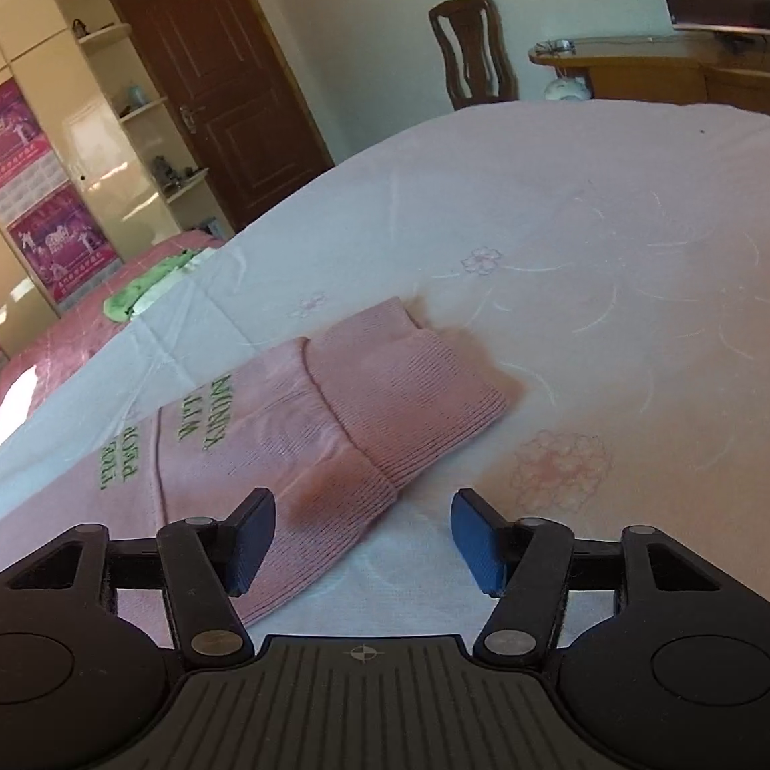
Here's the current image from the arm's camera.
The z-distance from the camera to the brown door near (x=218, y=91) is 255.1 cm.
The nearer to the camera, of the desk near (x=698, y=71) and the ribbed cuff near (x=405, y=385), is the ribbed cuff.
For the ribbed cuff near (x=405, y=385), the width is 6.1 cm.
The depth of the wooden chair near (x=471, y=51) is 180.2 cm.
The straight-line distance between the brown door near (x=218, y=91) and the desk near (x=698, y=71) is 258.6 cm.
